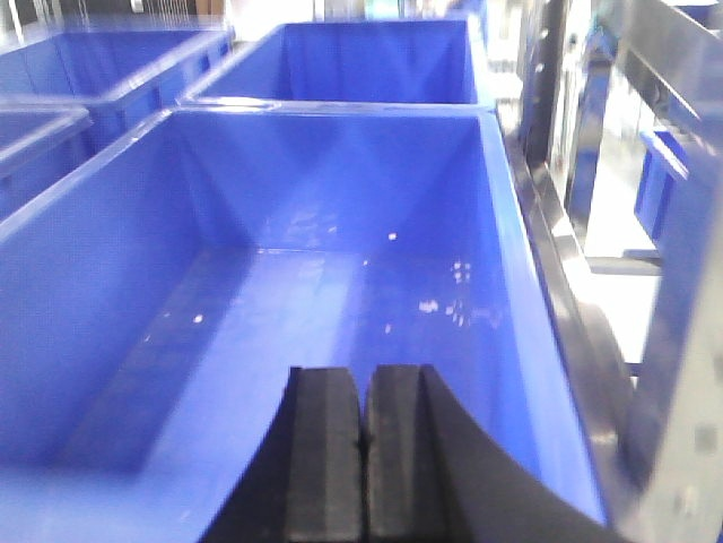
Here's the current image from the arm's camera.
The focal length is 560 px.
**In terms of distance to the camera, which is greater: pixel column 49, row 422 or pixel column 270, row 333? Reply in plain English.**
Out of pixel column 49, row 422 and pixel column 270, row 333, the one further from the camera is pixel column 270, row 333.

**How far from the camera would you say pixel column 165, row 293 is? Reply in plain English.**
Relative to the camera, pixel column 165, row 293 sits at a depth of 57.2 cm.

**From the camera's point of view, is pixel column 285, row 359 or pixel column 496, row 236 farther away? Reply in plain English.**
Ranking pixel column 496, row 236 and pixel column 285, row 359 by depth, the farther comes out as pixel column 285, row 359.

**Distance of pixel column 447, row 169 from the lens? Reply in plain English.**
The picture puts pixel column 447, row 169 at a depth of 58.3 cm.

